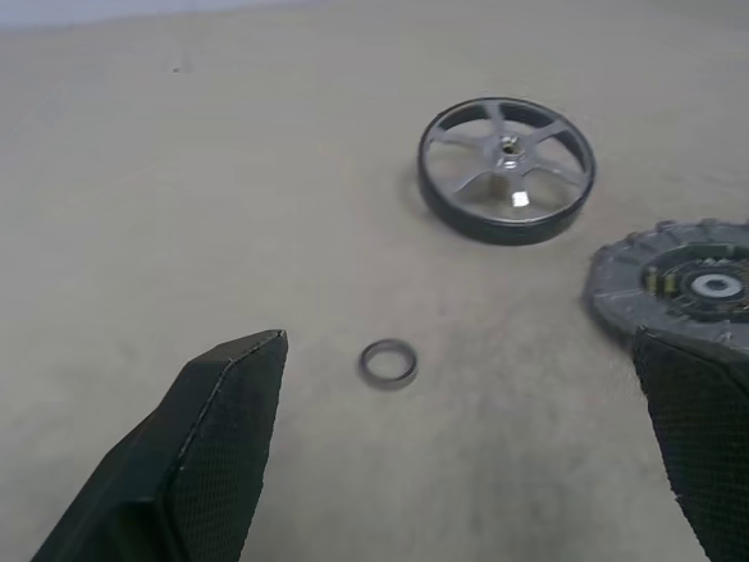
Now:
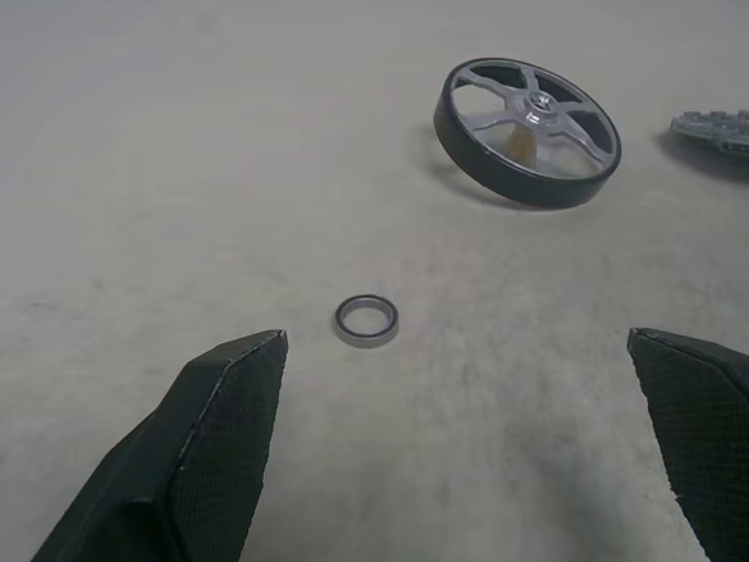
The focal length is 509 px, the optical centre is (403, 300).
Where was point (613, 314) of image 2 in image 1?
[609, 340]
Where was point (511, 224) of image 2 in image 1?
[508, 260]
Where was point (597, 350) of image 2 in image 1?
[597, 375]
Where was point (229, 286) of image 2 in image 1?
hidden
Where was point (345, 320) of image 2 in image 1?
[368, 365]
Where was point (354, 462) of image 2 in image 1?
[390, 497]
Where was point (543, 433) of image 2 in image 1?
[555, 456]
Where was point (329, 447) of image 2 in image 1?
[367, 485]
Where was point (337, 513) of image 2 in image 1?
[381, 545]
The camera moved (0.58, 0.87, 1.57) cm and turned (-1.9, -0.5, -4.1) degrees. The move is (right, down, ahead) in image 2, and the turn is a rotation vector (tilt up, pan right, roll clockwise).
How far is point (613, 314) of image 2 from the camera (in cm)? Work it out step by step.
In image 1: (609, 340)
Lens distortion: small
Corrected for the turn = (609, 340) rotated by (1.9, 0.5, 4.1) degrees = (611, 338)
Disparity in y = 338 - 314 = 24 px
Pixels from centre = 338 - 300 = 38 px
Depth = (focal length × move down - pixels from centre × move ahead) / disparity = (509 × 0.87 - 38 × 1.57) / 24 = (442.83 - 59.66) / 24 = 383.17 / 24 = 16.0 cm
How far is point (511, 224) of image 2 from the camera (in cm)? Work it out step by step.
In image 1: (508, 260)
Lens distortion: small
Corrected for the turn = (508, 260) rotated by (1.9, 0.5, 4.1) degrees = (516, 251)
Disparity in y = 251 - 224 = 27 px
Pixels from centre = 251 - 300 = -49 px
Depth = (focal length × move down - pixels from centre × move ahead) / disparity = (509 × 0.87 - (-49) × 1.57) / 27 = (442.83 - (-76.93)) / 27 = 519.76 / 27 = 19.3 cm
